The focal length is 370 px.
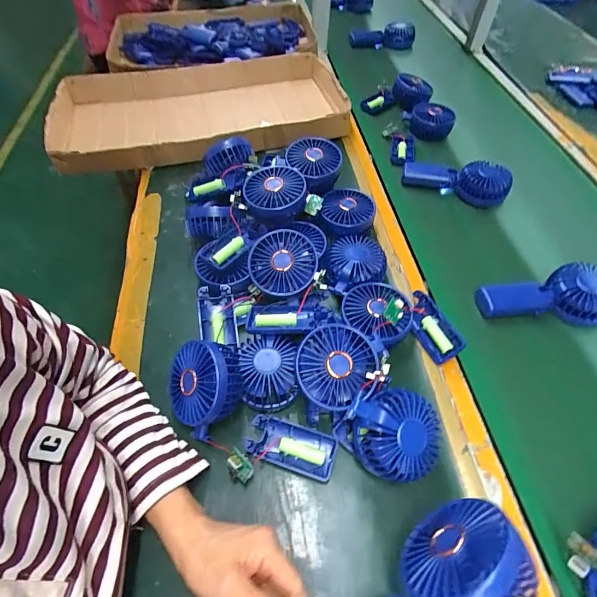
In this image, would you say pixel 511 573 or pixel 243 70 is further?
pixel 243 70

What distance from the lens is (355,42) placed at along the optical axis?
1.070 m

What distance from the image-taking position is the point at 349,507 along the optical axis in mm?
370

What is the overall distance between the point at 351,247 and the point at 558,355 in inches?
12.77

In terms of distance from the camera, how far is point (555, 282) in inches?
20.19

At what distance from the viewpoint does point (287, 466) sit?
383 millimetres

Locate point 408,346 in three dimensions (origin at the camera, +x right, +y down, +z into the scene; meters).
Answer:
(0.143, 0.062, 0.483)

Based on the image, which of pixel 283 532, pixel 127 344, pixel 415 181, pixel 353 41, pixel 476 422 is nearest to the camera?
pixel 283 532

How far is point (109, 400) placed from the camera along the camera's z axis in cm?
36.7

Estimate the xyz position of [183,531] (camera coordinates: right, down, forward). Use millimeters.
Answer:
(-94, 192, 306)

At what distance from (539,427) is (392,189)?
1.544ft

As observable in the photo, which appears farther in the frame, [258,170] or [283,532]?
[258,170]

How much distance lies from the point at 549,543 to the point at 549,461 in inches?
3.75

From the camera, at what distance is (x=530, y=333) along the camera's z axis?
1.730 ft

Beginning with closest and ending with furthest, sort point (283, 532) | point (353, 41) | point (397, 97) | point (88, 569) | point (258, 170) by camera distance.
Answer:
point (88, 569), point (283, 532), point (258, 170), point (397, 97), point (353, 41)

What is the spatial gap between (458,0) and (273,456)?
1693mm

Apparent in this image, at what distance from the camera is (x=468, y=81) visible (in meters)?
0.965

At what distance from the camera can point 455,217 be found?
681mm

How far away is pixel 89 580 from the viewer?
0.252 m

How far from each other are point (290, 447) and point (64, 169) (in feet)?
2.125

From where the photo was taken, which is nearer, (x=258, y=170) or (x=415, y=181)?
(x=258, y=170)

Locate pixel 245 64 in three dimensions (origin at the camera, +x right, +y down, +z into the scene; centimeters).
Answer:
(-12.4, -54.5, 86.4)

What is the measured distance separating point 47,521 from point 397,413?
282mm
